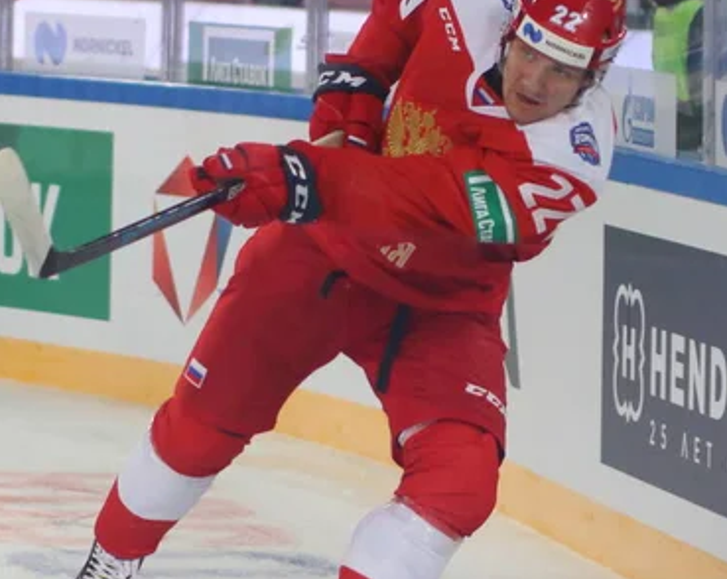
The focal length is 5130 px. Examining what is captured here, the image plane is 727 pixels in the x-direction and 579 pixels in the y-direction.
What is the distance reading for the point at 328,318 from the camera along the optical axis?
884 cm

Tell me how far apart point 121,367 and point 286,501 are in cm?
301

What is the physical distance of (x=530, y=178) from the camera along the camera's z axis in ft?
26.6

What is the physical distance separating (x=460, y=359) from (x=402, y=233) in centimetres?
40

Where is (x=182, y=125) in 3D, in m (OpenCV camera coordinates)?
(-0.56, -0.50, 15.75)

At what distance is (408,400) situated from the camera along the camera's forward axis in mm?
8641

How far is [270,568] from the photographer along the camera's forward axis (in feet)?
38.1

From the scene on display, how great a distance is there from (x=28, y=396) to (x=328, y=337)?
7215 mm

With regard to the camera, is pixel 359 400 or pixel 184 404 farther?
pixel 359 400

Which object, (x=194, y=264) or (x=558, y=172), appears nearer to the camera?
(x=558, y=172)

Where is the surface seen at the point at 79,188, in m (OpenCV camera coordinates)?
(-0.90, -0.32, 16.28)

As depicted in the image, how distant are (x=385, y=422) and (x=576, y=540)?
6.66ft

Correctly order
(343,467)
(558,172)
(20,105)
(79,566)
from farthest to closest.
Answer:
(20,105)
(343,467)
(79,566)
(558,172)

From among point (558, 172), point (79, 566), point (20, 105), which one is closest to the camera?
point (558, 172)

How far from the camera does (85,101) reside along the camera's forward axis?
16.3 metres

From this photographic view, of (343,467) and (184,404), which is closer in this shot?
(184,404)

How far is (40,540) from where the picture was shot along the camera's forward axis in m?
12.0

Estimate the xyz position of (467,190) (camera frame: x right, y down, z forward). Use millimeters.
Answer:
(165, -157, 8114)

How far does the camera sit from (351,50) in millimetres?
9217

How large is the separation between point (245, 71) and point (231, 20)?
1.05 ft

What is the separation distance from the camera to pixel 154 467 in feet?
29.6

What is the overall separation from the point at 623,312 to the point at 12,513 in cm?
177

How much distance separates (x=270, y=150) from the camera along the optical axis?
8267mm
